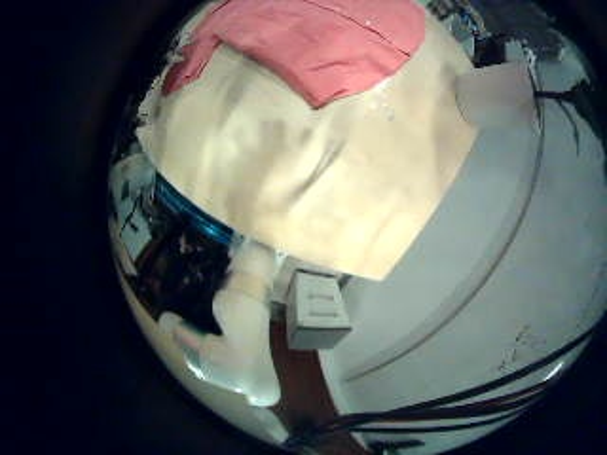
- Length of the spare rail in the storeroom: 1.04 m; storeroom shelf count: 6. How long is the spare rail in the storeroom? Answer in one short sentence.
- The spare rail is 1.04 m long.
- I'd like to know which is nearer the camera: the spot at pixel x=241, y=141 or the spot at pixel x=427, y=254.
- the spot at pixel x=241, y=141
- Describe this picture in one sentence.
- A fisheye view shows a pink cloth lying on a cream-colored sheet over a pale surface, with a small light box-shaped object, a white jointed piece and dark cables nearby.
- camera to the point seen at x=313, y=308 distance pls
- 0.821 m
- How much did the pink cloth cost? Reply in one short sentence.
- The photo can't tell me what the pink cloth cost.
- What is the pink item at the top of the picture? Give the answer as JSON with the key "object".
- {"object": "cloth"}
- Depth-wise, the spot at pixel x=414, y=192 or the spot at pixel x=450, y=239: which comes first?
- the spot at pixel x=414, y=192
